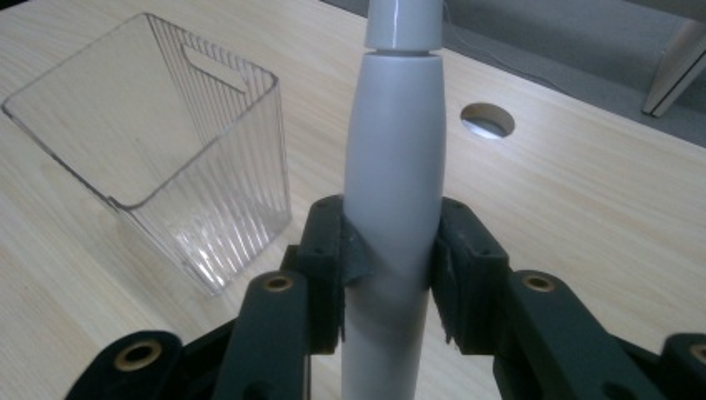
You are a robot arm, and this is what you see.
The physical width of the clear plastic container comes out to 3.7 inches.
